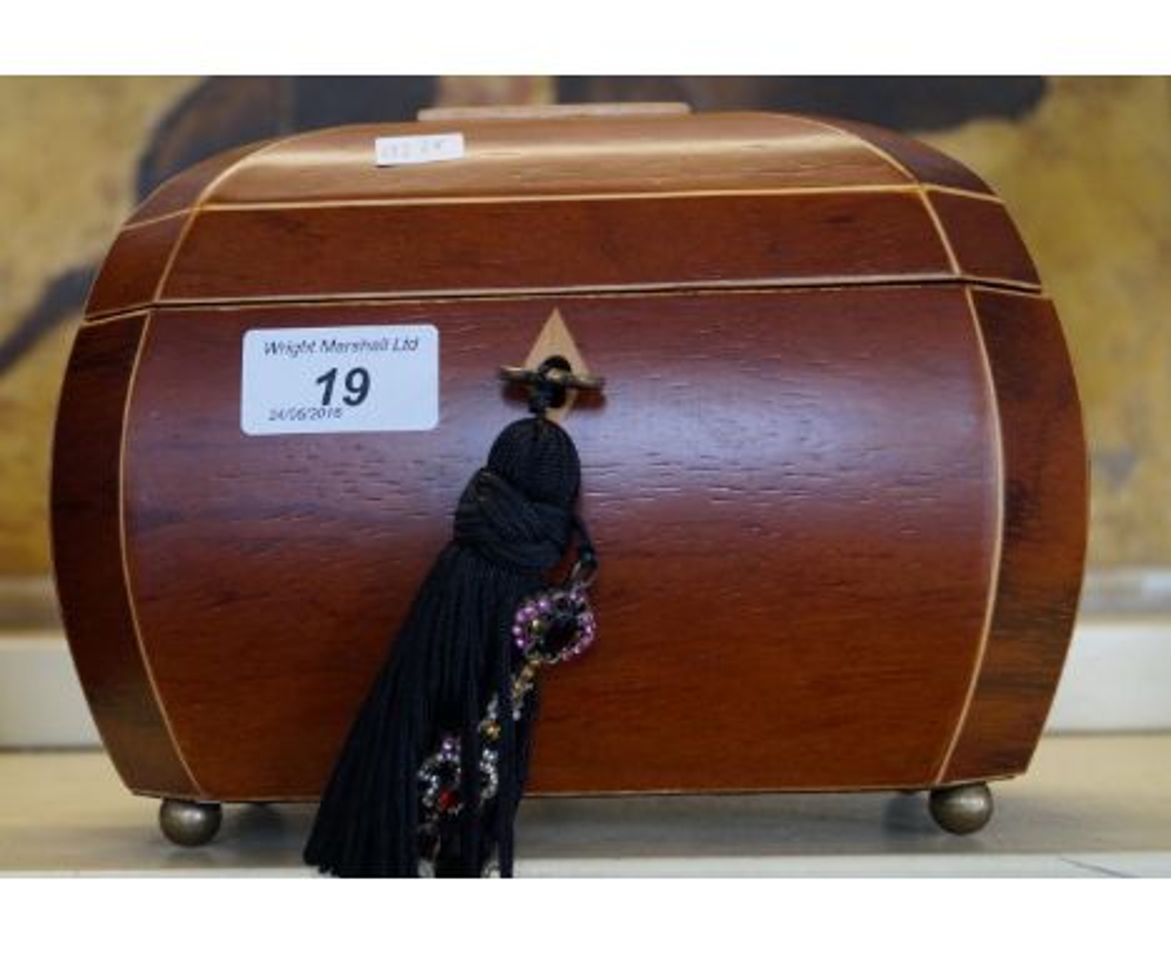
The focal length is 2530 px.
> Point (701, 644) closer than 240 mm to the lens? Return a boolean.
false
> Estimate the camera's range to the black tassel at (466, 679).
about 458 mm
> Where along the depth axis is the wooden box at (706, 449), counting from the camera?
about 469 mm
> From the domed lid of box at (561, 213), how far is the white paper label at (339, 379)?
about 53 mm
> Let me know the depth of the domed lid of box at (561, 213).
about 482 mm
